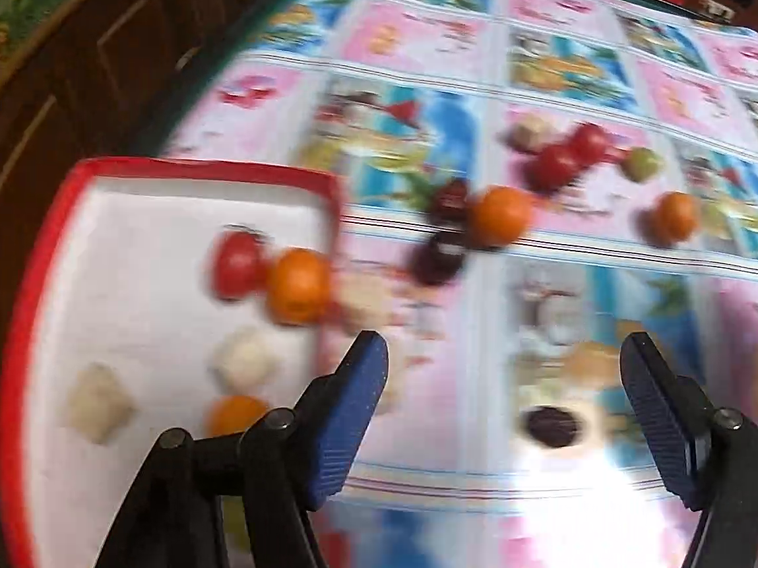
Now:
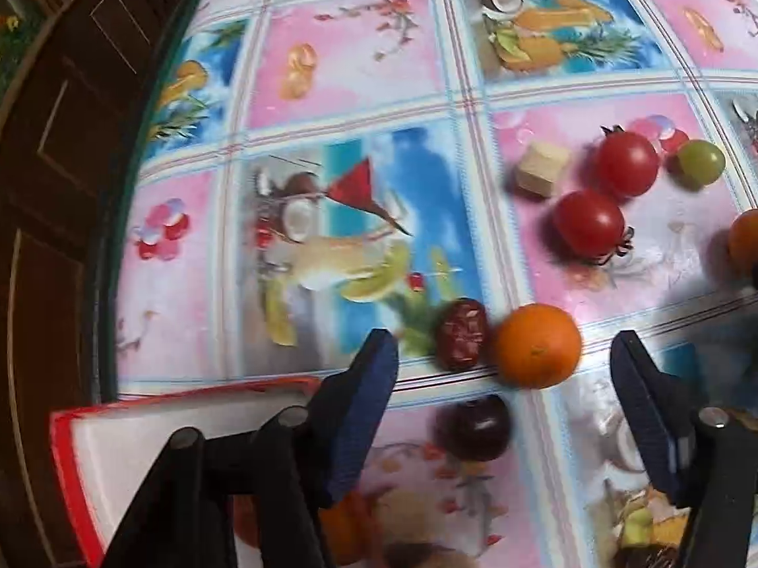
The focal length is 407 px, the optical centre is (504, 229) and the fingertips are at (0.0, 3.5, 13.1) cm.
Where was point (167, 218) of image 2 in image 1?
[255, 85]
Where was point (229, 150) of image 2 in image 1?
[320, 64]
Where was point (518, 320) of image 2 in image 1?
[489, 196]
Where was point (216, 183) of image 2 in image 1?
[303, 78]
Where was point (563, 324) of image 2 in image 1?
[522, 202]
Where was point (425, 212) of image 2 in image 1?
[446, 138]
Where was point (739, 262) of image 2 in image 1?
[659, 233]
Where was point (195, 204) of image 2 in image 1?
[283, 85]
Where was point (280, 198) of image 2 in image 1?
[347, 100]
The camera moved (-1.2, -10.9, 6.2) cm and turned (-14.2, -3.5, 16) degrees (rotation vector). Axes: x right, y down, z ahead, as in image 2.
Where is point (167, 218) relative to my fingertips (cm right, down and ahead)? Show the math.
In image 1: (255, 85)
Lens distortion: too large to triangulate
Depth ≈ 17.7 cm
Right of the camera ≈ -19.7 cm
Down from the camera ≈ -0.7 cm
From the fingertips = (right, down, depth) - fingertips = (-19.7, -0.7, 17.7) - (0.0, 3.5, 13.1) = (-19.7, -4.2, 4.6) cm
Between the fingers? no
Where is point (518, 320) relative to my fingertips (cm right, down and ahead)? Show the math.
In image 1: (489, 196)
Lens distortion: small
Without the rotation = (489, 196) rotated by (14.2, 3.5, -16) degrees = (490, 94)
Shift in y = 94 - 320 = -226 px
Pixels from centre = 94 - 229 = -135 px
Depth = (focal length × move down - pixels from centre × move ahead) / shift = (407 × (-10.9) - (-135) × 6.2) / (-226) = (-4436.3 - (-837)) / (-226) = -3599.3 / (-226) = 15.9 cm
Right of the camera = (x - centre x) × depth / focal length = (518 - 504) × 15.9 / 407 = 0.5 cm
Down from the camera = (y - centre y) × depth / focal length = (320 - 229) × 15.9 / 407 = 3.6 cm
From the fingertips = (right, down, depth) - fingertips = (0.5, 3.6, 15.9) - (0.0, 3.5, 13.1) = (0.5, 0.1, 2.8) cm
Between the fingers? no
